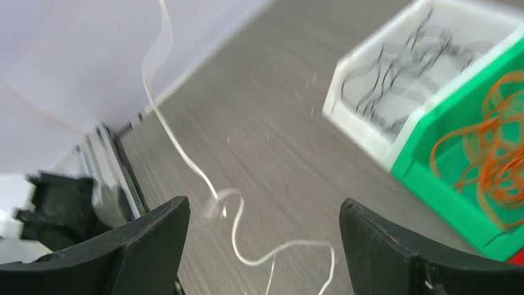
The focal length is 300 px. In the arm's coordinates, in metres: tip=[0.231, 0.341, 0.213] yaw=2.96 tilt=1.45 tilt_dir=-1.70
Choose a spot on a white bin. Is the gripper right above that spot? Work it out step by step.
White bin: at (445, 37)
Going straight down, the gripper lands at: (344, 282)
Gap right in the image ≈ 0.161 m
Gap up in the image ≈ 0.240 m
Image right, in the arm's axes = (cos(yaw), sin(yaw)) = (cos(2.96), sin(2.96)) = (-0.984, 0.181)
Image up, in the arm's axes = (-sin(yaw), cos(yaw)) = (-0.181, -0.984)
Move = gap right × image right + gap up × image up = 0.161 × (-0.984, 0.181) + 0.240 × (-0.181, -0.984) = (-0.202, -0.207) m
New position = tip + move = (0.231, 0.341) + (-0.202, -0.207) = (0.029, 0.134) m
Distance to move = √((-0.202)² + (-0.207)²) = 0.289 m
Lined up (within 0.02 m)? 0.289 ≥ 0.02, so no
